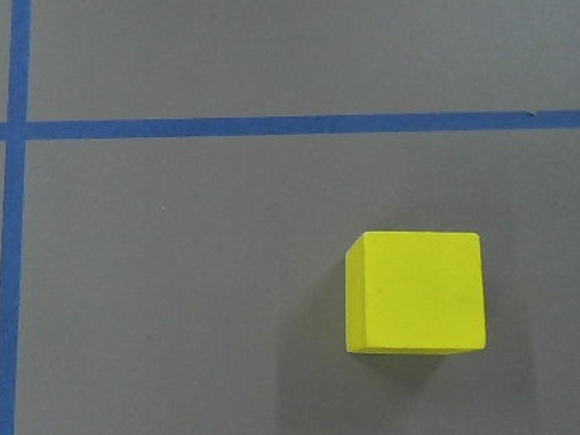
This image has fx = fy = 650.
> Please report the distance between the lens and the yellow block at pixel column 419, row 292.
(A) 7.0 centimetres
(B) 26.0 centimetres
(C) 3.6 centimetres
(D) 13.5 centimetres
(B) 26.0 centimetres
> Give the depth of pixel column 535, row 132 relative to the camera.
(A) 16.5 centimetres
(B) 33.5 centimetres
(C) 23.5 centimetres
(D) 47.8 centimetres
(B) 33.5 centimetres
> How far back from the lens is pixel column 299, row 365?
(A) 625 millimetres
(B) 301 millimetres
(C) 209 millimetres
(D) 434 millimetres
(B) 301 millimetres
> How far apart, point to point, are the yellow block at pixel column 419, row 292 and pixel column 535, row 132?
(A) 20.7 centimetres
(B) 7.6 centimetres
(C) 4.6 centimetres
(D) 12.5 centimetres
(D) 12.5 centimetres
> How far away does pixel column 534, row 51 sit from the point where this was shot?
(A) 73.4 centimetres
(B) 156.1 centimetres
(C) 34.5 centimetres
(C) 34.5 centimetres
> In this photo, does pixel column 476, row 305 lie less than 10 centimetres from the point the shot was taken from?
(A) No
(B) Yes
(A) No
